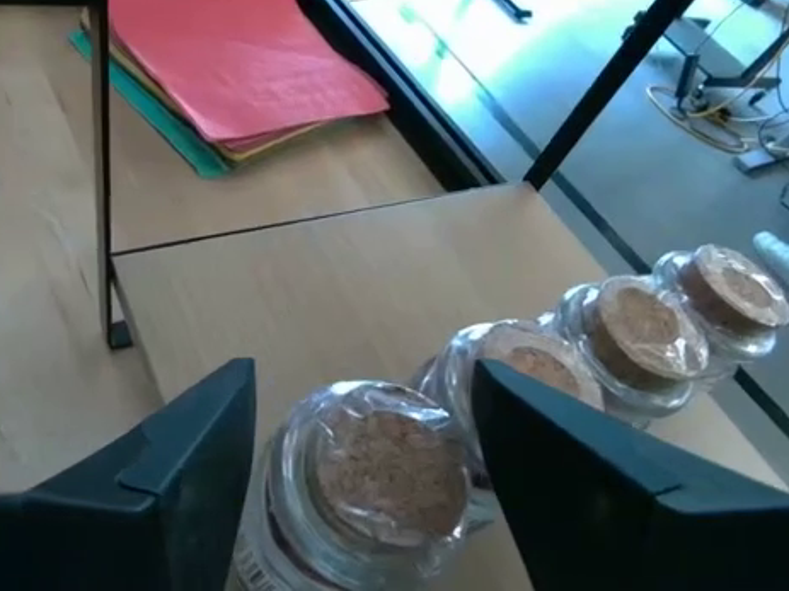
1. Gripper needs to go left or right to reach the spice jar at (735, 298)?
Right
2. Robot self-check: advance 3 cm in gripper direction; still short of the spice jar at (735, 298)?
Yes
